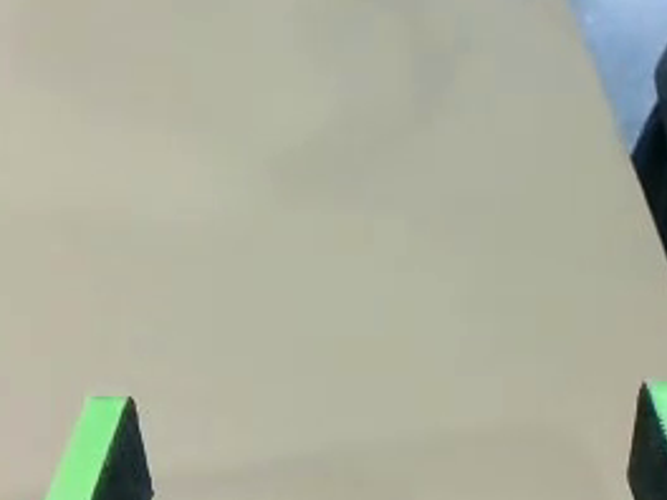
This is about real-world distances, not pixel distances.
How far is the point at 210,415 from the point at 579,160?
267 mm

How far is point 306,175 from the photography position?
54.8 cm

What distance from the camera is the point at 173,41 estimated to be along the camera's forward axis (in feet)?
1.93

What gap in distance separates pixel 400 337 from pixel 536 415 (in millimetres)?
86

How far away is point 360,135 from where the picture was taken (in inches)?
22.02

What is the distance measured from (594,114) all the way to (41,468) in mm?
393

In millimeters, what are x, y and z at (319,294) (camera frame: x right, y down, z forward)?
(-8, 25, 517)

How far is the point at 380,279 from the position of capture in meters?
0.52

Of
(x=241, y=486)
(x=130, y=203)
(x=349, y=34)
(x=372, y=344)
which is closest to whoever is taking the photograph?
(x=241, y=486)

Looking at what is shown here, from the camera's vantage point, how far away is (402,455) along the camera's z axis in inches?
18.84

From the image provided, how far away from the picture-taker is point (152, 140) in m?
0.56

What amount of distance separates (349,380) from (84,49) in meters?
0.28

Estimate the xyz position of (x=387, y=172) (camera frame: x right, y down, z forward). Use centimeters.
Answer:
(3.2, -4.6, 54.8)

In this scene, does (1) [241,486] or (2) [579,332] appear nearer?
(1) [241,486]

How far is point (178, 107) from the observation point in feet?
1.86

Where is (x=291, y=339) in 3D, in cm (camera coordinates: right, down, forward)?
(-2.3, 5.0, 50.6)

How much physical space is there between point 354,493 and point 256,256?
5.76 inches

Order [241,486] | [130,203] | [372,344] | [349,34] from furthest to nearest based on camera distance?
1. [349,34]
2. [130,203]
3. [372,344]
4. [241,486]

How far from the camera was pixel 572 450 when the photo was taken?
477 mm

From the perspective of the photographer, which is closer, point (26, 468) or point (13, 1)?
point (26, 468)

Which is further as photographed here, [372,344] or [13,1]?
[13,1]

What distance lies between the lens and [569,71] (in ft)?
1.89

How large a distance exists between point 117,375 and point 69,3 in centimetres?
26.8
